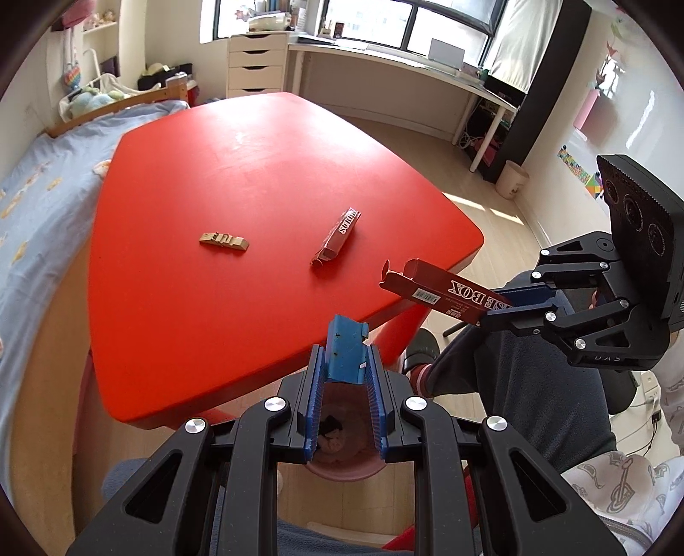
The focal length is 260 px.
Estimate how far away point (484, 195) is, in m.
1.44
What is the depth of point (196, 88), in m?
1.37
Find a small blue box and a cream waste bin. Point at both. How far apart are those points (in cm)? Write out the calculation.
Small blue box: pixel (345, 353), depth ≈ 12.0 cm
Cream waste bin: pixel (512, 178), depth ≈ 136.6 cm
Gap across the image ≈ 132.9 cm
Depth gap = 136.6 − 12.0 = 124.6 cm
Distance = √(gap across the image² + depth gap²) = √(132.9² + 124.6²) = 182.2 cm
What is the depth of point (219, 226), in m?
0.28
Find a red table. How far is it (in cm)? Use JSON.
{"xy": [257, 171], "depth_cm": 34.7}
